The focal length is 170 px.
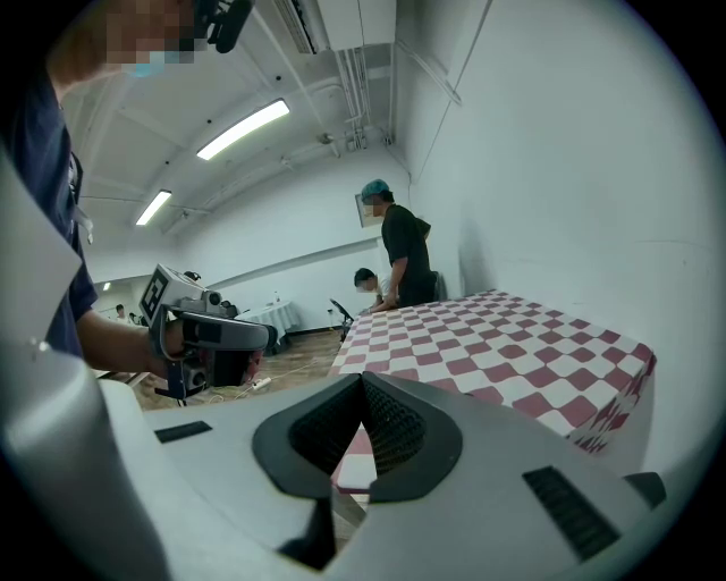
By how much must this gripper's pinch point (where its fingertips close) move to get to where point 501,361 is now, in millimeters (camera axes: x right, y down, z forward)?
(418, 162, 296)

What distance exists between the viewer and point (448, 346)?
0.570 metres

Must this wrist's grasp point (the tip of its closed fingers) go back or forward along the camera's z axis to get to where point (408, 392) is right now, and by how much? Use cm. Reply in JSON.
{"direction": "back", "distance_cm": 3.0}

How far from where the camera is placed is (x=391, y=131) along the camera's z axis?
207.3cm

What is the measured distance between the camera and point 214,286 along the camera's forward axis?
3293 millimetres

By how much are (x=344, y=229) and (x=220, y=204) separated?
298.5cm

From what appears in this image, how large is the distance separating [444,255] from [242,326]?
84.03 inches

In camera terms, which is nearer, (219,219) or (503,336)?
(503,336)

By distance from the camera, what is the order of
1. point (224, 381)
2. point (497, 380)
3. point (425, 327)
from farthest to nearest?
point (425, 327) → point (497, 380) → point (224, 381)

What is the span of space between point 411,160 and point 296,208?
2.053m

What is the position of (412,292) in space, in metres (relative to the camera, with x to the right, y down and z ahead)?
(0.360, 0.026, 1.224)

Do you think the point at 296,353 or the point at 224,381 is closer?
the point at 224,381

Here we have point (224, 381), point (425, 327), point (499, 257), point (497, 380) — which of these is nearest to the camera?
point (224, 381)

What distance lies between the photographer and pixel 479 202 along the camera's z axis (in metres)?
0.969

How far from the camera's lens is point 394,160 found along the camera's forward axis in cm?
245.4

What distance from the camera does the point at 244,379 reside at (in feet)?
0.569

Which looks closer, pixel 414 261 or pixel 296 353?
pixel 414 261

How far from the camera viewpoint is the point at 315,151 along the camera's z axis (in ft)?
7.726

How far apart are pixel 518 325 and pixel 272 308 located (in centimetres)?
289.9

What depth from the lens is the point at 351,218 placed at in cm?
273.1

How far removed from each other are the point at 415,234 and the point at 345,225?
1.883 m

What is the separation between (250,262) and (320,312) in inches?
69.89

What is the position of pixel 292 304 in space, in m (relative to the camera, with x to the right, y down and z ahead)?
(-1.303, 0.294, 3.002)

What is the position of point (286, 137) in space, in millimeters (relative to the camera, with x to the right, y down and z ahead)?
(-1186, -2336, 2006)

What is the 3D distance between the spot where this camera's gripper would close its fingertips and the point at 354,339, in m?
0.750

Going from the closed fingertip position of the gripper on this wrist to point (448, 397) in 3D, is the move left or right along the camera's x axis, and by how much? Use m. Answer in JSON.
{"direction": "right", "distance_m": 0.046}

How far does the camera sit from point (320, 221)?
279.2 cm
